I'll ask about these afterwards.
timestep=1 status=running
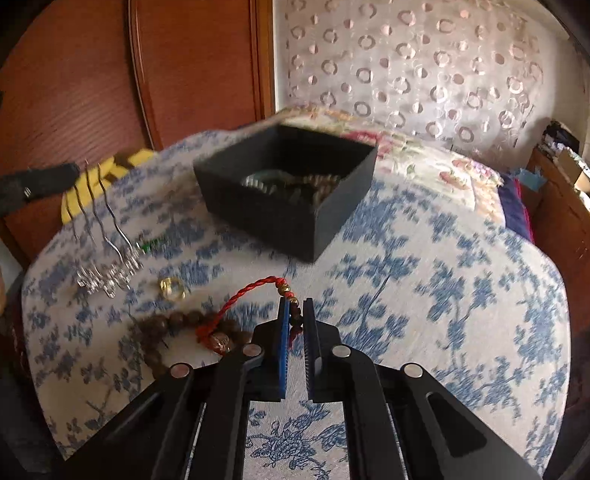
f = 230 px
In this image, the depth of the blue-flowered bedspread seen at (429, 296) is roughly 0.155 m.
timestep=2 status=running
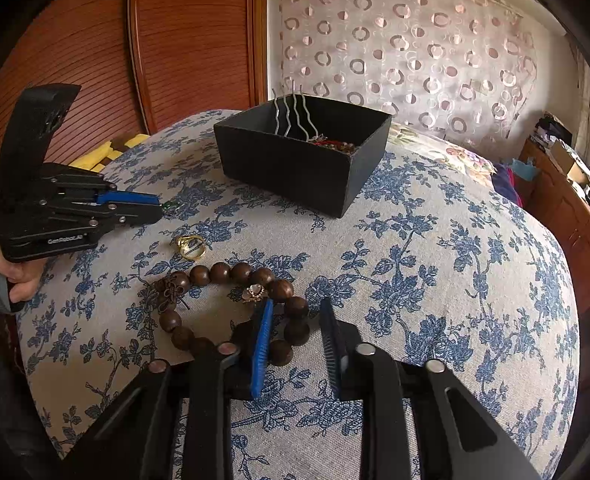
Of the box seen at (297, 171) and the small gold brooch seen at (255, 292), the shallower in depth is the small gold brooch.
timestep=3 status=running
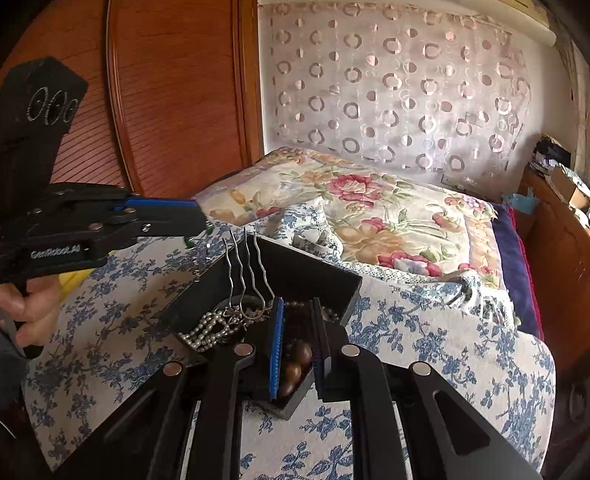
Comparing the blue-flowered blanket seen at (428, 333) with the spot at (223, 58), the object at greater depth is the spot at (223, 58).
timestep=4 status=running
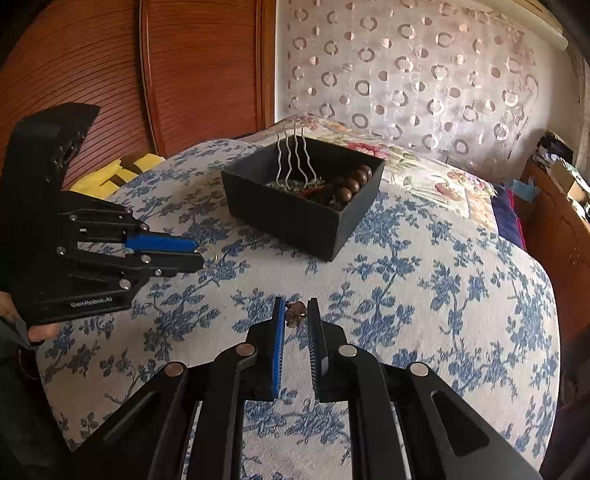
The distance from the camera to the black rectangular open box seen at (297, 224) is 0.195 m.
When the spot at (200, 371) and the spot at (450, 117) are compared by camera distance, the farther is the spot at (450, 117).
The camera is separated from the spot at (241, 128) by 1.202 m.
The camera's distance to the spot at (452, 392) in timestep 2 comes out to 0.050 m.
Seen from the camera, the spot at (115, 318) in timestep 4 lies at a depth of 0.153 m.
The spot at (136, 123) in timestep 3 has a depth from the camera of 0.643 m.
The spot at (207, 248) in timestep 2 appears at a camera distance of 0.159 m.
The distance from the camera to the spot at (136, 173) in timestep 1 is 0.319 m.
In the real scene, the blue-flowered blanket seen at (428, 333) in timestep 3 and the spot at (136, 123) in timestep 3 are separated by 1.023 m, point to point.
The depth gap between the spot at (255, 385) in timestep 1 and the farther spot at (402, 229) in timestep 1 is 0.141 m.
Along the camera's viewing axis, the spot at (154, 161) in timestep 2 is 0.261 m out.
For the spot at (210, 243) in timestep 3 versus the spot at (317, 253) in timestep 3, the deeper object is the spot at (317, 253) in timestep 3.
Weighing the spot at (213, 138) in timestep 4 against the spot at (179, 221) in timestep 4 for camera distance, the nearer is the spot at (179, 221) in timestep 4.
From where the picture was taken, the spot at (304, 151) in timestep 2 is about 0.149 m away.
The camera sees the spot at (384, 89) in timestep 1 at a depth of 1.534 m.
